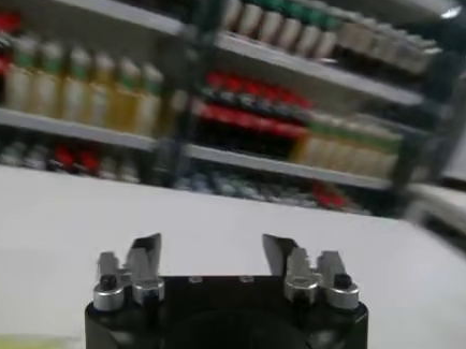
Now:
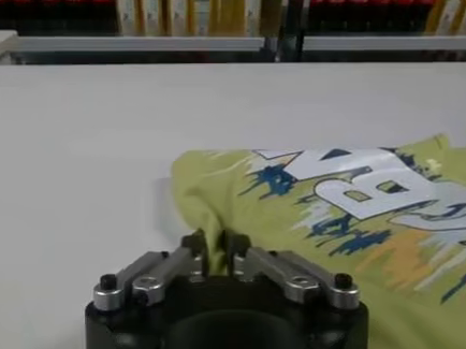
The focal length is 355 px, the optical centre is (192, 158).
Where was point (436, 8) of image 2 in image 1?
[300, 142]
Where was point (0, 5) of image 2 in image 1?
out of view
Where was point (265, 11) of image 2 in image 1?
[161, 117]
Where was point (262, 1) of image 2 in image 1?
[160, 108]
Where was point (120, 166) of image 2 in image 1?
out of view
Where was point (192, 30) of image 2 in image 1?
[87, 119]
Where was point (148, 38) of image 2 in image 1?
[39, 117]
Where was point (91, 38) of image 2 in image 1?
out of view
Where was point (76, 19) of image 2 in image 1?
out of view
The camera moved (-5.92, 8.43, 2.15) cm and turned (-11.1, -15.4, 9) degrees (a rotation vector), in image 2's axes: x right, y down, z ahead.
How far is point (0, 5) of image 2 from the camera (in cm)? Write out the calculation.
Match in image 1: out of view, so can't triangulate
Depth by eye ~ 97.5 cm
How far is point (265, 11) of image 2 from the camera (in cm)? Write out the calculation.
Match in image 1: (161, 117)
Lens distortion: small
Corrected for the turn = (161, 117) rotated by (11.1, 15.4, -9) degrees = (246, 42)
Parallax in y = 42 - 11 = 31 px
Pixels from centre = 42 - 158 = -116 px
Depth = (focal length * move down - pixels from centre * move ahead) / parallax = (355 * 8.43 - (-116) * 2.15) / 31 = (2992.65 - (-249.4)) / 31 = 3242.05 / 31 = 104.6 cm
